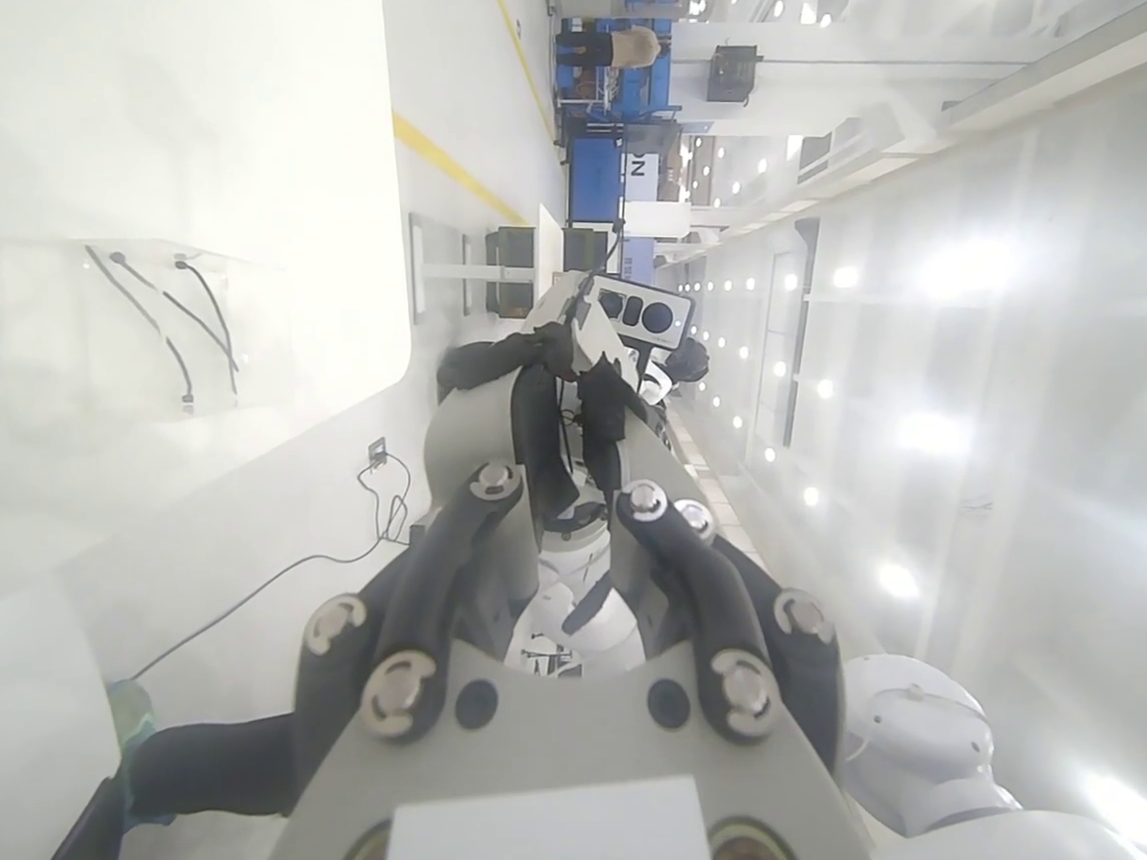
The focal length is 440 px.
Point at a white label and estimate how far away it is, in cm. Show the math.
Pixel: (624, 850)
Opposite edges: (389, 847), (708, 847)
Size in pixels = 708 − 389 = 319 px
Physical size ≈ 3.4 cm
Depth = focal length × physical size / size in pixels = 440 × 3.4 / 319 = 4.7 cm
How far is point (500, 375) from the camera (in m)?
0.126
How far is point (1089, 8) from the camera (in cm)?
344.4
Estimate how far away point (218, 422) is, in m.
0.300
